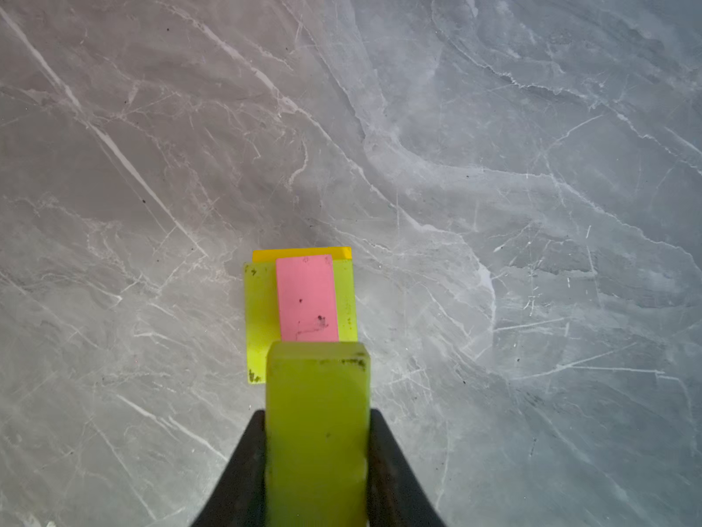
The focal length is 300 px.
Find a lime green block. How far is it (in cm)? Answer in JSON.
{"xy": [317, 374], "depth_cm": 8.3}
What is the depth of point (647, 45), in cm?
28.4
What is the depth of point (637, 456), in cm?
24.5
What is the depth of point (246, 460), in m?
0.071
